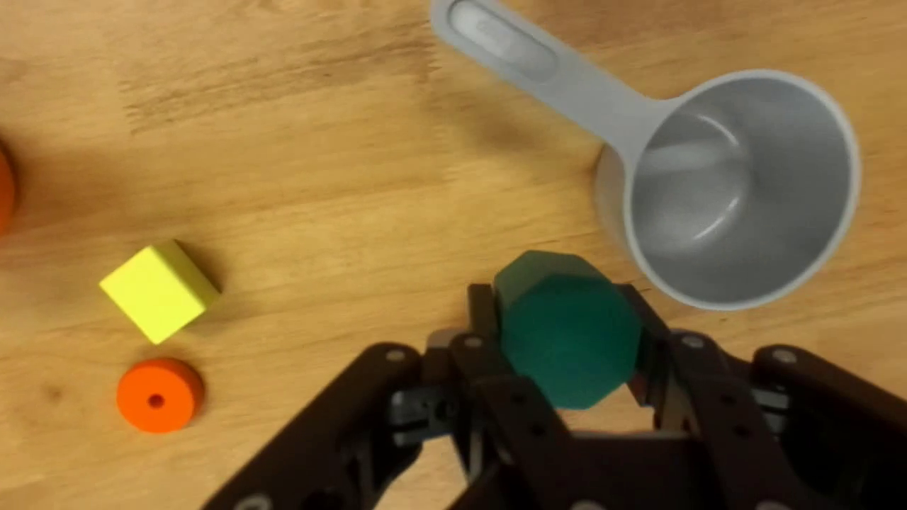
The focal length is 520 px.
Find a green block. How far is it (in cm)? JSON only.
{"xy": [566, 332], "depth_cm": 14.1}
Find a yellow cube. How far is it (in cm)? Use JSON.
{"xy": [160, 292], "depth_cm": 21.4}
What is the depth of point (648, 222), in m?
0.244
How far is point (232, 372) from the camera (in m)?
0.255
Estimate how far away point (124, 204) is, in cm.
23.2
